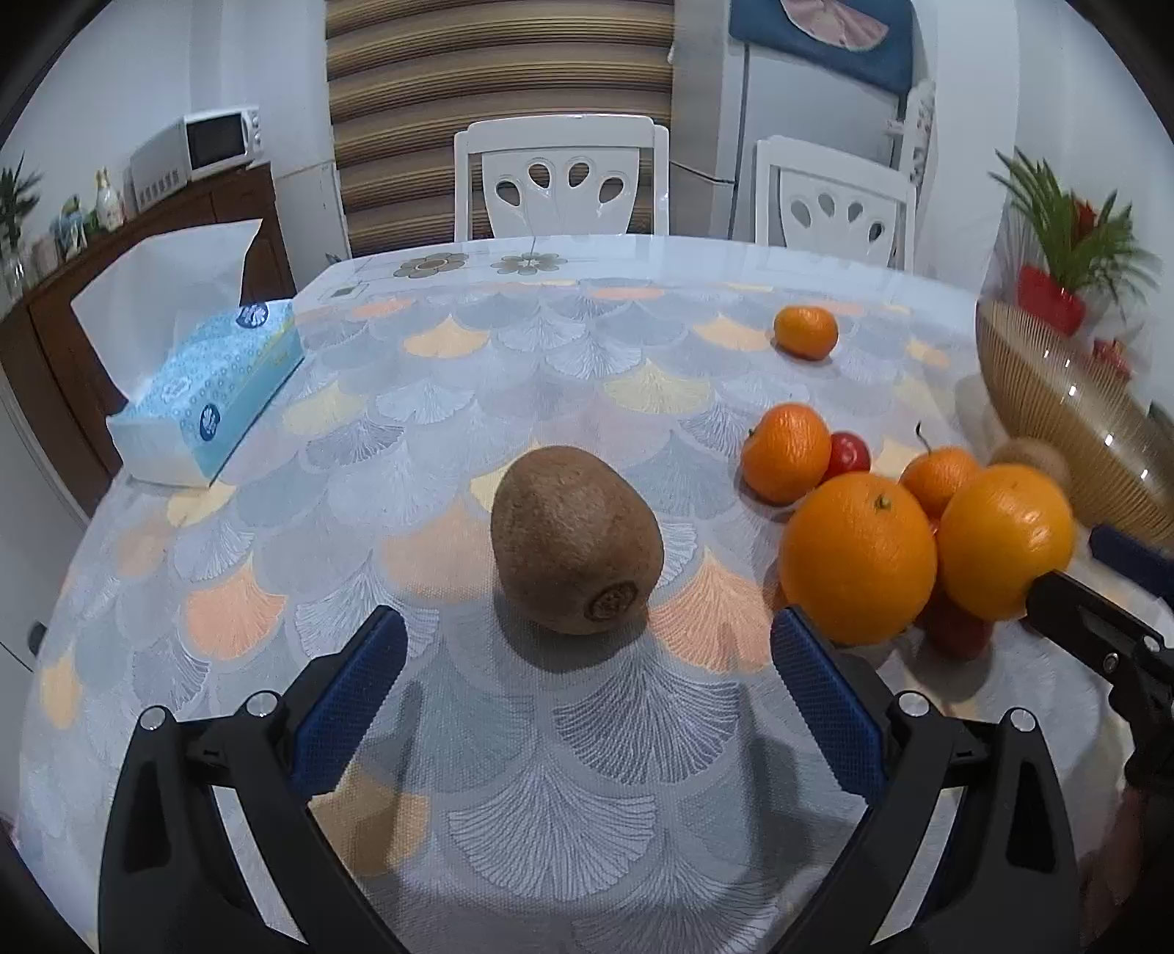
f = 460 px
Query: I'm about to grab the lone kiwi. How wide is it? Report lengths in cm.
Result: 4.9 centimeters
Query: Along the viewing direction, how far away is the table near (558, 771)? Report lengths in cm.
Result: 11.1 centimeters
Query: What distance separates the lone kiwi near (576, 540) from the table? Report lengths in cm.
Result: 6.8 centimeters
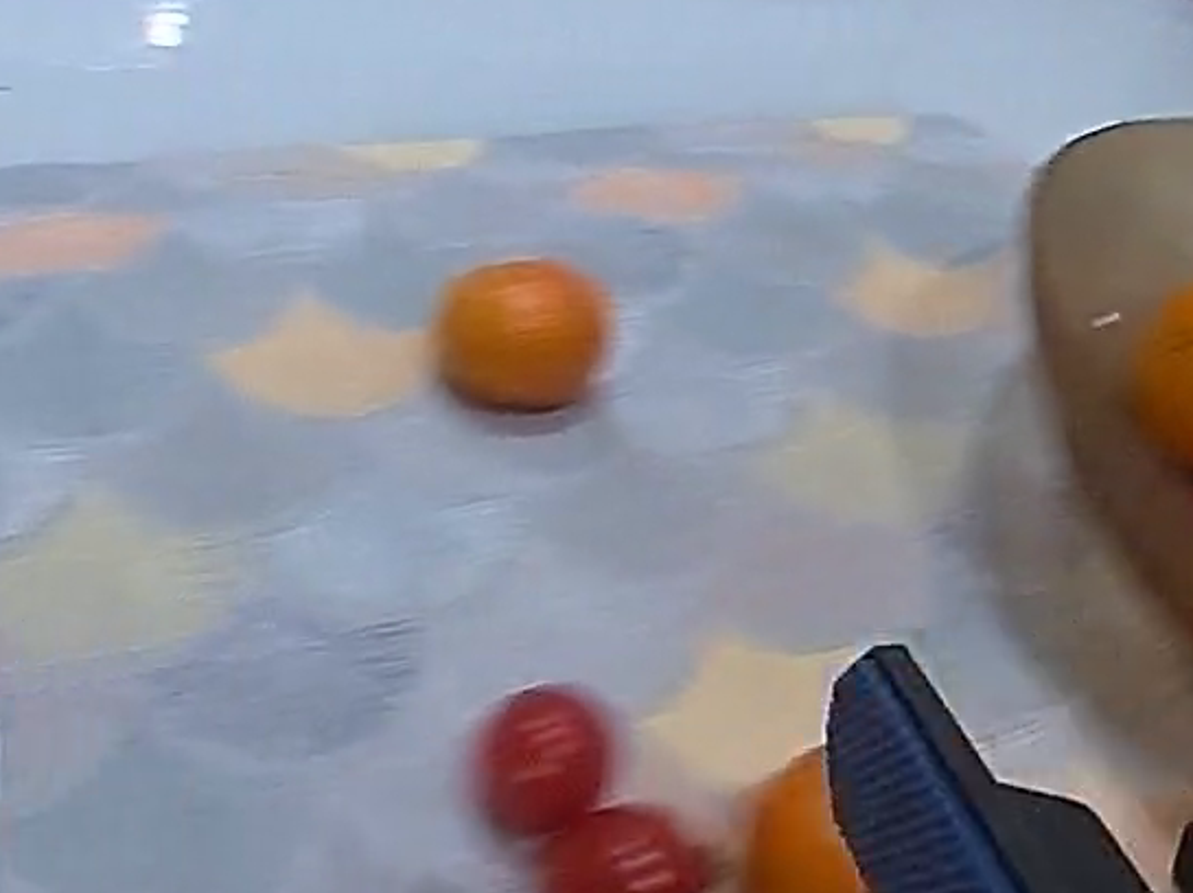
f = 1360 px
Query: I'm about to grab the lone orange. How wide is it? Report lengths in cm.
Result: 4.7 centimeters
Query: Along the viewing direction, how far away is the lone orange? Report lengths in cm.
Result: 34.0 centimeters
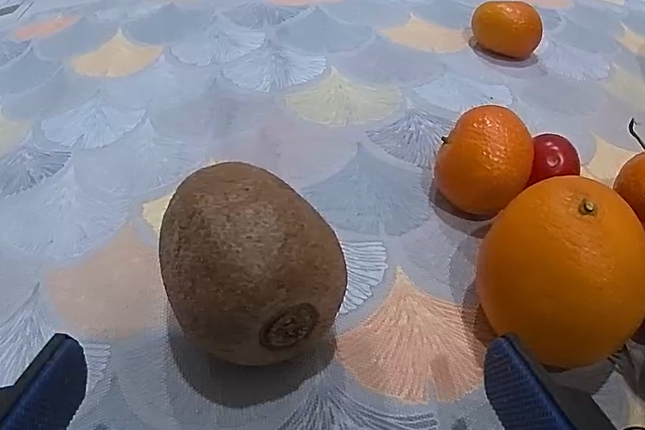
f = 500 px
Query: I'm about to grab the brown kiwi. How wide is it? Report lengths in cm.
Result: 4.7 centimeters
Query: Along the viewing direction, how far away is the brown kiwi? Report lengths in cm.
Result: 11.5 centimeters
